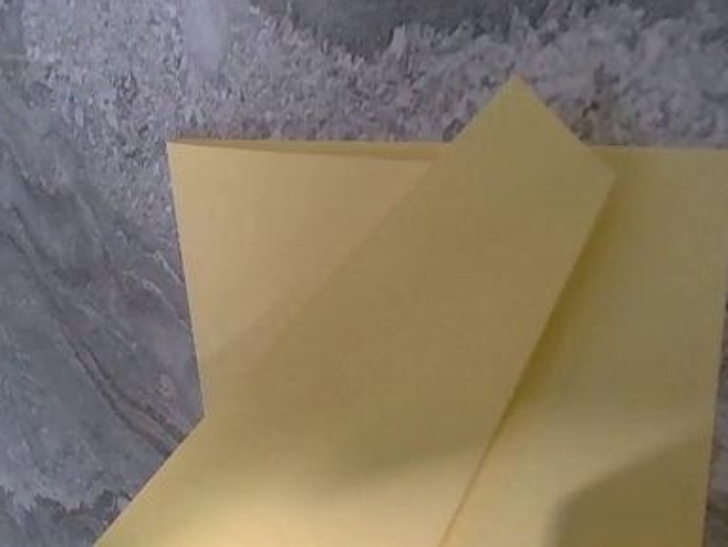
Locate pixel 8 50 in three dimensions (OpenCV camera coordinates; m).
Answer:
(-0.079, -0.049, 0.166)

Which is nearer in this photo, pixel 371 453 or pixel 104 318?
pixel 371 453

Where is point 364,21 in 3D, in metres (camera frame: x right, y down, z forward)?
(0.000, -0.032, 0.095)

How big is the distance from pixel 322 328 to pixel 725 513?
57mm

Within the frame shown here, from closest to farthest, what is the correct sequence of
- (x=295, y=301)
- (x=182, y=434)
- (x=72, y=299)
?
(x=295, y=301) → (x=182, y=434) → (x=72, y=299)

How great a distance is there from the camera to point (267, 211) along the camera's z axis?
0.12m

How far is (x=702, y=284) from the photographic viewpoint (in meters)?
0.07

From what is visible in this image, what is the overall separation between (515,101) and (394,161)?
0.02 meters

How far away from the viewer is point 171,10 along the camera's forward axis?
4.82 inches

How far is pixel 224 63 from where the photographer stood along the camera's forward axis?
0.381 ft

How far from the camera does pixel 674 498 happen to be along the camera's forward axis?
8.0 cm

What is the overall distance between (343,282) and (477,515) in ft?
0.12

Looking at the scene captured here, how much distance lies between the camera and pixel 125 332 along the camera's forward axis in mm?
161

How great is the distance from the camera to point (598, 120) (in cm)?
7.7

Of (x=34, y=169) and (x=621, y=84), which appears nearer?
(x=621, y=84)

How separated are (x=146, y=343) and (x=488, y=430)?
87mm

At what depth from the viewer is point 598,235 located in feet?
0.26

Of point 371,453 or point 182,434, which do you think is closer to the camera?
point 371,453

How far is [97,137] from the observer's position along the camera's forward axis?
14.8cm

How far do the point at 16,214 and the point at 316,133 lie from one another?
114 millimetres

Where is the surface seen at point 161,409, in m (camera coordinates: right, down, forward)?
(-0.043, 0.029, 0.157)

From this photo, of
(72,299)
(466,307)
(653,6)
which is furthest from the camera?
(72,299)
